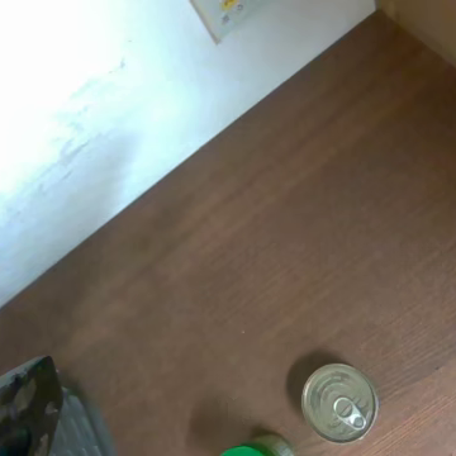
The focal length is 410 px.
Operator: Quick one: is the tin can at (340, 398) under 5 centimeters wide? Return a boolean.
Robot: false
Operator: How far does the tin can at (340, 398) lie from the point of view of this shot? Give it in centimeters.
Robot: 41.2 centimeters
